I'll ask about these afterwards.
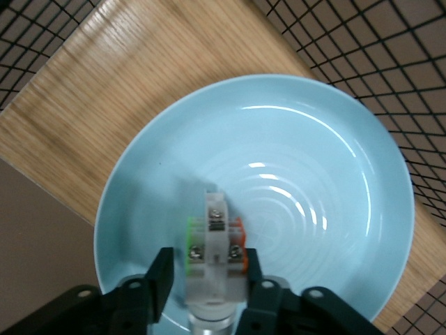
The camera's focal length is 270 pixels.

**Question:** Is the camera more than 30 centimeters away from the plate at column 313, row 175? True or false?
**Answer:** false

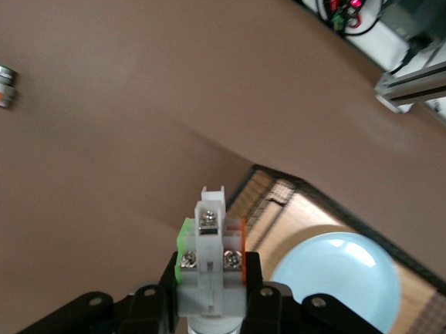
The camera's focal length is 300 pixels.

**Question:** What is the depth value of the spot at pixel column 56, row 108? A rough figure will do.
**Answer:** approx. 52 centimeters

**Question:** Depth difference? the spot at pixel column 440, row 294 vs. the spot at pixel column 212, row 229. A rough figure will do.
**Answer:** approx. 30 centimeters

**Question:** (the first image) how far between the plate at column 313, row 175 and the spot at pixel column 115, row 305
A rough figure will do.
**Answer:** approx. 12 centimeters

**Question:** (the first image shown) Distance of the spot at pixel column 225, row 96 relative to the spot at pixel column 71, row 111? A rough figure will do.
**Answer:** approx. 8 centimeters

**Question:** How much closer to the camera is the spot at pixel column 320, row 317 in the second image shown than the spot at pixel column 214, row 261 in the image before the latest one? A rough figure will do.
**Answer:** 3 centimeters

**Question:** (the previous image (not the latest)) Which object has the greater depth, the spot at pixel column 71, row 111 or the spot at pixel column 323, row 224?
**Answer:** the spot at pixel column 323, row 224

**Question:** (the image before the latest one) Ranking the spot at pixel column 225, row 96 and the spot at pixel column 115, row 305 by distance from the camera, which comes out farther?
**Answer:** the spot at pixel column 225, row 96

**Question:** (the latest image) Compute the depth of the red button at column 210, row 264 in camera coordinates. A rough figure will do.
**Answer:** approx. 13 centimeters

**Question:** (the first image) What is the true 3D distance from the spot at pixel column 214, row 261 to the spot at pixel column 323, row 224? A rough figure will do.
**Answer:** approx. 8 centimeters

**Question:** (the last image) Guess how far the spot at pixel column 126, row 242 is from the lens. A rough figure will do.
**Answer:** approx. 54 centimeters

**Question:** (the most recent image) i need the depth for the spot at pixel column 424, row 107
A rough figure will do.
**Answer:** approx. 56 centimeters

